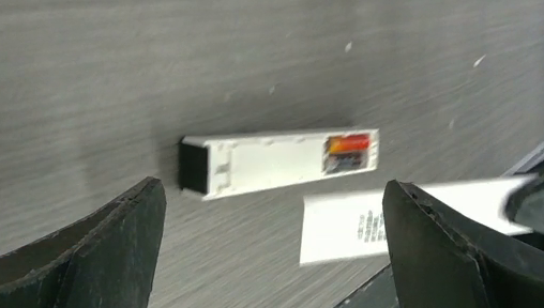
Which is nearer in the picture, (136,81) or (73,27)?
(73,27)

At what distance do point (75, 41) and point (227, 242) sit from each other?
0.137 metres

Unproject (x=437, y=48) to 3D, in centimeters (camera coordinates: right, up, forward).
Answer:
(15.4, 9.8, 42.0)

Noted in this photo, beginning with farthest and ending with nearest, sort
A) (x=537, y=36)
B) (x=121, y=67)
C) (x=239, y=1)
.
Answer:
(x=537, y=36)
(x=239, y=1)
(x=121, y=67)

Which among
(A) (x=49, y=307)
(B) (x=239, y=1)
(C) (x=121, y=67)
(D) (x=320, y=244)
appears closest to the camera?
(A) (x=49, y=307)

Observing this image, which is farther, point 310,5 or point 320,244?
point 310,5

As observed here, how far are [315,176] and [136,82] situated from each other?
0.121m

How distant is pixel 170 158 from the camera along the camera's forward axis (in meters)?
0.237

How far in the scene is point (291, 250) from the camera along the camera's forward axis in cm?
31.1

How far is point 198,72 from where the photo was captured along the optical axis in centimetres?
24.2

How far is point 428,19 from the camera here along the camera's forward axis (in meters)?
0.400

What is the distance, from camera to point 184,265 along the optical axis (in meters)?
0.252

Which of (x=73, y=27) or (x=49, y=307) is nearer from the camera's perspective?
(x=49, y=307)

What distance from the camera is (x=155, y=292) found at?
24.2 cm

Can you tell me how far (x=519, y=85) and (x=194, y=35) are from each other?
1.672 ft

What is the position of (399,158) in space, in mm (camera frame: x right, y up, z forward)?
(111, -4, 396)

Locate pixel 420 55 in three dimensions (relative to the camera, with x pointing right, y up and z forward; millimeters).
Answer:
(131, 87, 398)

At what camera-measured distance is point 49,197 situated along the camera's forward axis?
19.9cm

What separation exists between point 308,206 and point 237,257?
4.60 inches

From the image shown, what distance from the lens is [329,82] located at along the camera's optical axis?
1.036 feet

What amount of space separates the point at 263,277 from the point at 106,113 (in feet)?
0.478

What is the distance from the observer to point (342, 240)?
0.600ft

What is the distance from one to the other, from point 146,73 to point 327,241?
116 mm
